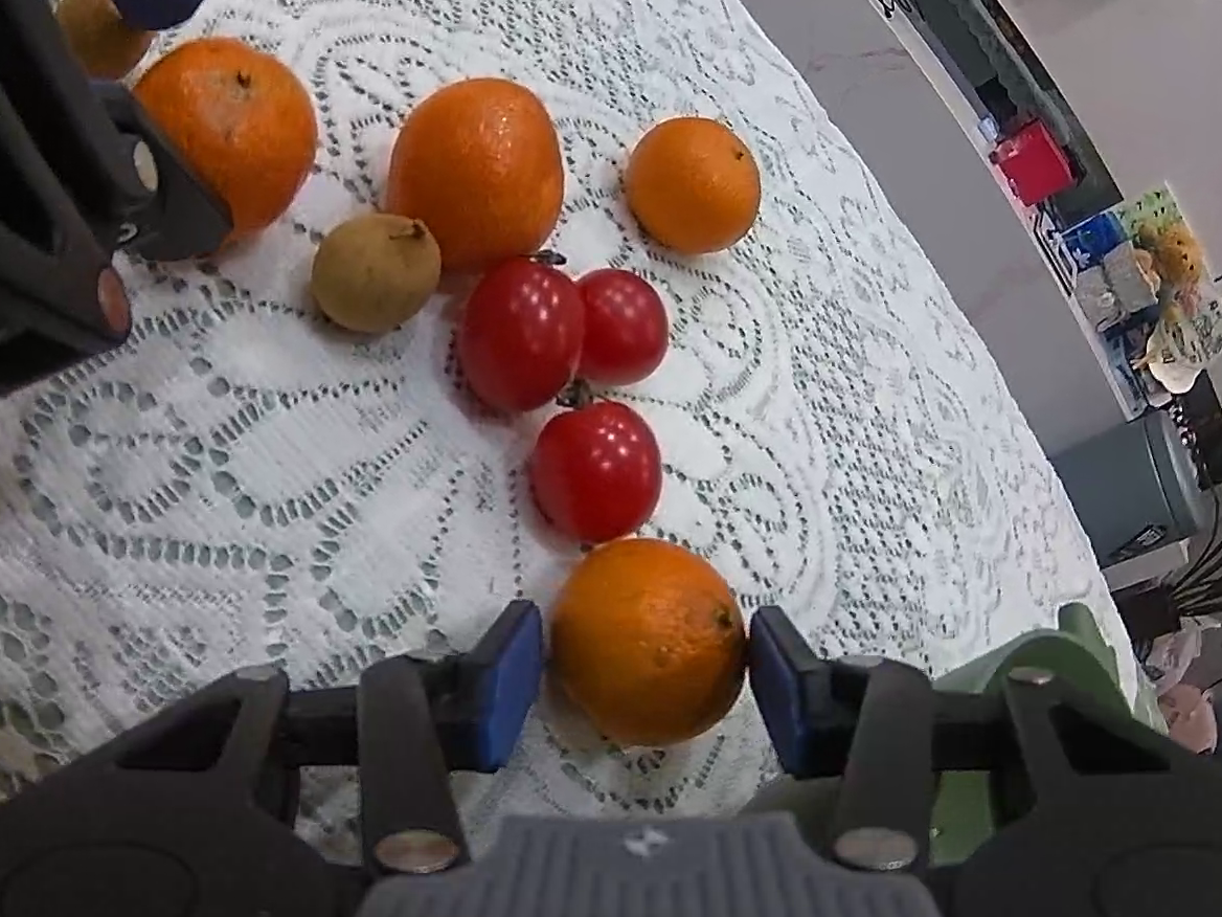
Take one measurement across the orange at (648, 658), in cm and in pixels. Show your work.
Actual size ≈ 4.0 cm
Endpoints: (648, 539), (648, 744)
Apparent size = 744 - 539 = 205 px
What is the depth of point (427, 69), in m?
0.21
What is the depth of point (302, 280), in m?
0.16
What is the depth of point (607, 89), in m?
0.28
